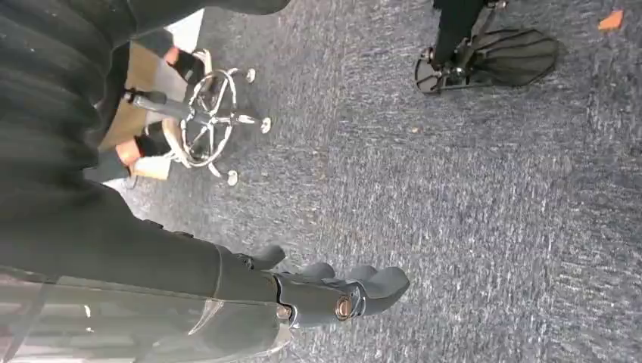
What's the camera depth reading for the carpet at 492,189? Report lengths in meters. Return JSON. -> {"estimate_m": 0.700}
